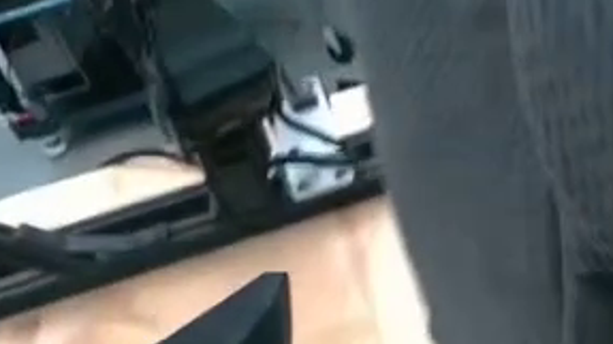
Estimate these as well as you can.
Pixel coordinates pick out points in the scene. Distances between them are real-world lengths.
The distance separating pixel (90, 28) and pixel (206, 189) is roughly 2288 millimeters.
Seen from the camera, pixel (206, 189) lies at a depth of 575 millimeters.
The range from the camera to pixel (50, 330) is 527 millimeters.
